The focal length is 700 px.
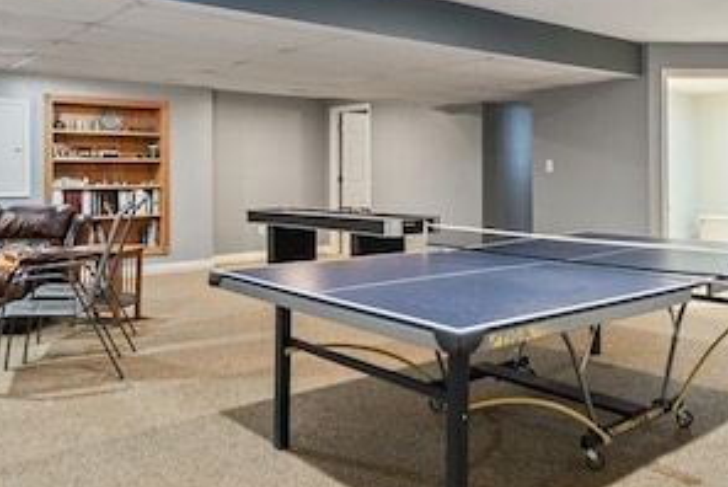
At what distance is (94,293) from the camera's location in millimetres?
4468

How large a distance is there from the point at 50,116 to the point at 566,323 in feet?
23.2

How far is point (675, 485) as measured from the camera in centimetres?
267

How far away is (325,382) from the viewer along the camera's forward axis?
13.3 feet

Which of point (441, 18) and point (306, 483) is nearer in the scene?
point (306, 483)

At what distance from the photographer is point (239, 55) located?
18.0 ft

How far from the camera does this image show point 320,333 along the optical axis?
5.37 meters

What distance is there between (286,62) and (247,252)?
4.20 meters

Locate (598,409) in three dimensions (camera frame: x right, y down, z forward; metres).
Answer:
(1.12, 0.77, 3.32)

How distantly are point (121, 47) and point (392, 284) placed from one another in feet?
11.6

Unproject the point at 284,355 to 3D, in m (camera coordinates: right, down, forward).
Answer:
(-0.33, 0.47, 3.11)

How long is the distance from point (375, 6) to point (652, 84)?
3.12 meters

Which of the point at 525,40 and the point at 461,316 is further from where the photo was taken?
the point at 525,40

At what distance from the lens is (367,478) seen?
2.81 m

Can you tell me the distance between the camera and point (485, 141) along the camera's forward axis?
29.7 ft

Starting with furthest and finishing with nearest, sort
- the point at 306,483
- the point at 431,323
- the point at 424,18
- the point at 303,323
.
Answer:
the point at 303,323 → the point at 424,18 → the point at 306,483 → the point at 431,323

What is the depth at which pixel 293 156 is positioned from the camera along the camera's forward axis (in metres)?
9.80

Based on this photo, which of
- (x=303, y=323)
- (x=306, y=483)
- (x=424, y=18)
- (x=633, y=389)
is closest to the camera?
(x=306, y=483)

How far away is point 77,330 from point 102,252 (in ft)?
2.66

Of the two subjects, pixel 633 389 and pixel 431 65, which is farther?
pixel 431 65

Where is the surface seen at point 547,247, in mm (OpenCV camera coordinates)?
(1061, 11, 3968)

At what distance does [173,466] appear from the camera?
2.97 meters

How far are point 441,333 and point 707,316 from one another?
4451 mm
